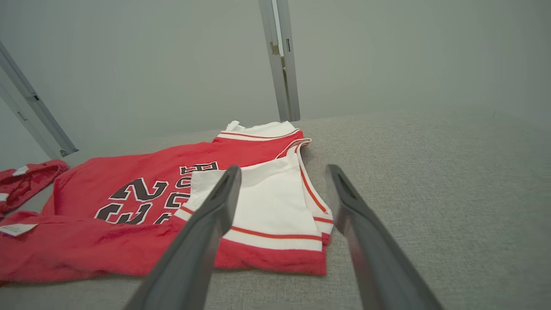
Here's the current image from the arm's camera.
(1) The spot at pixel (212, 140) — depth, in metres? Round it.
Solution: 0.43m
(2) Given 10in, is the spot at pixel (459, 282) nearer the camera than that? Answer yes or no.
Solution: yes
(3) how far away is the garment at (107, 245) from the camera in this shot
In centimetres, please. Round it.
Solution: 22cm
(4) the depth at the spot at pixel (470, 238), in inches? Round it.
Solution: 7in
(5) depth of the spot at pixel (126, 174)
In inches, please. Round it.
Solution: 14in
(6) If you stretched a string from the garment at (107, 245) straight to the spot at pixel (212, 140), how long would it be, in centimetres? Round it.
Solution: 25cm
